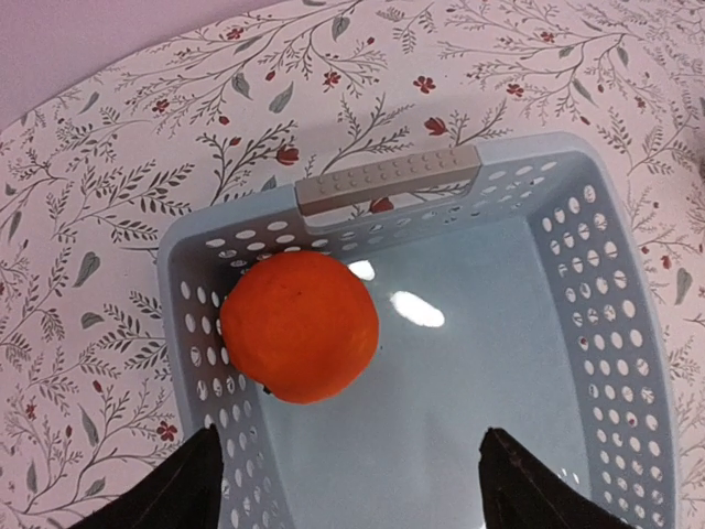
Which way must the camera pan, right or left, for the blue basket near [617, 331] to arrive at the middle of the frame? Right
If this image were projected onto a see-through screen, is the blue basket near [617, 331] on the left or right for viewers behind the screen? Left
